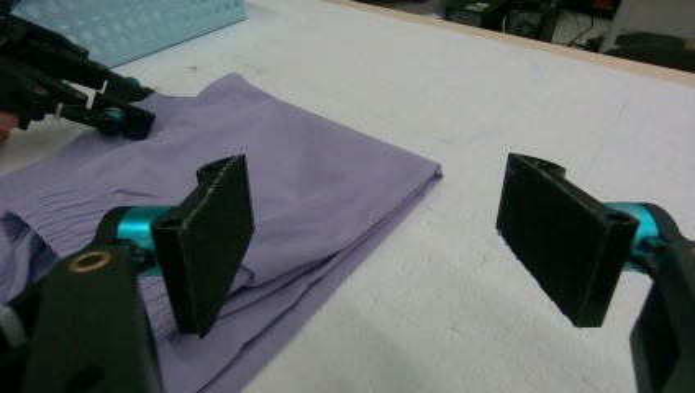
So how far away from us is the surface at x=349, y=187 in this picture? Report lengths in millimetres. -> 215 mm or so.
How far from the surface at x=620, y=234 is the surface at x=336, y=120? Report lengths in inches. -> Estimated: 9.4 in.
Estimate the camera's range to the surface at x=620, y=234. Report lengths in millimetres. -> 70 mm.
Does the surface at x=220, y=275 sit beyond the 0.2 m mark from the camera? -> No.
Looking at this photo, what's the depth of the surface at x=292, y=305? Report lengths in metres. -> The camera is 0.174 m from the surface at x=292, y=305.
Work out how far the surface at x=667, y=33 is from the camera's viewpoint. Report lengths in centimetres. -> It's roughly 134.3 cm from the lens.
